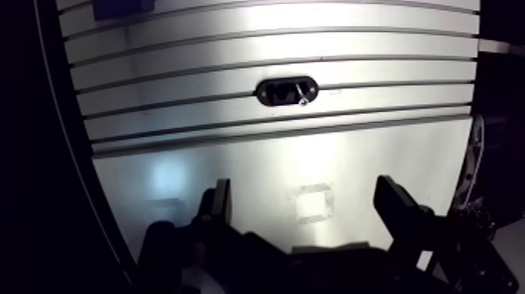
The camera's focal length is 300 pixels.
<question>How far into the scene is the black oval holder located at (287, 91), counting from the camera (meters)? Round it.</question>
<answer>0.48</answer>
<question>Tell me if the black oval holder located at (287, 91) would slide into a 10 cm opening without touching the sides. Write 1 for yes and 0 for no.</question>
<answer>1</answer>
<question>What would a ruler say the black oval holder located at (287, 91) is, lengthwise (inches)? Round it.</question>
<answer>4</answer>
